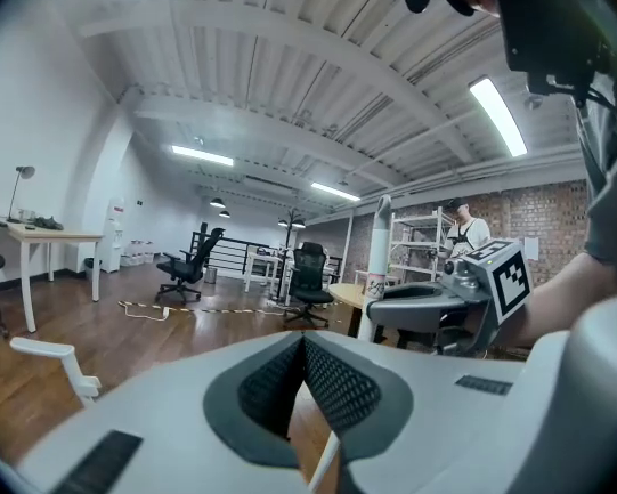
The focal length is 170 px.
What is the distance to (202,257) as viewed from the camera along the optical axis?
242.5 centimetres

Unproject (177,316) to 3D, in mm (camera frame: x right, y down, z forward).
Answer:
(-1694, 913, 1846)

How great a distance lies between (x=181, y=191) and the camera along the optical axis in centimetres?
568.9

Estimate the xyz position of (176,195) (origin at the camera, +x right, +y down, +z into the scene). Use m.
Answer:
(-4.907, -1.883, 5.345)

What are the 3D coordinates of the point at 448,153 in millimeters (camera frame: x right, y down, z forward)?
(2720, -1796, 2546)

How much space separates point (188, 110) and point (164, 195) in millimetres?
3634

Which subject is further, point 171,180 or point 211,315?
point 171,180

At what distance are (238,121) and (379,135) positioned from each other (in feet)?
8.191

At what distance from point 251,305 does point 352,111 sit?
3.730 metres

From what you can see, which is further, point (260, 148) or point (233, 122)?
point (260, 148)

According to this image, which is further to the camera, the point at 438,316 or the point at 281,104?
the point at 281,104

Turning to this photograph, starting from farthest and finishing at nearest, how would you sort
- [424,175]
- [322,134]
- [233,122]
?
[424,175], [322,134], [233,122]

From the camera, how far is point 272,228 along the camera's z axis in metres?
6.672

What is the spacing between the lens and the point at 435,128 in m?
1.683

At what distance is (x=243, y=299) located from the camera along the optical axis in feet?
10.563

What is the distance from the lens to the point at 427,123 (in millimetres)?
1720

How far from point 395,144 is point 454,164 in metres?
1.471

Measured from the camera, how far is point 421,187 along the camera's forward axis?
330.5 cm

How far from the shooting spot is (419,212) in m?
3.708

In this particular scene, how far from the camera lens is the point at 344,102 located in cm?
209.2

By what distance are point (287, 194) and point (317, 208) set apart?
134.2 centimetres

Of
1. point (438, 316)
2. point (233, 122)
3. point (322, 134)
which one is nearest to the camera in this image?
point (438, 316)

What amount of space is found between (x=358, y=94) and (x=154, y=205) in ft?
19.175
